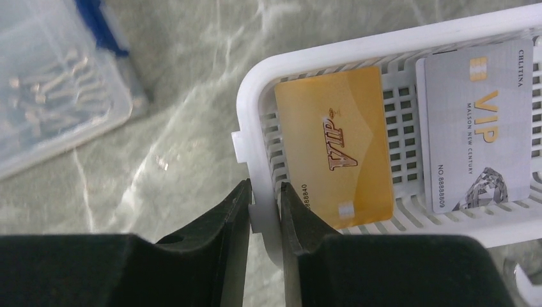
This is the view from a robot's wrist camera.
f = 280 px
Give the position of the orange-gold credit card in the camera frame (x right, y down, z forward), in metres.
(0.026, -0.023, 0.133)
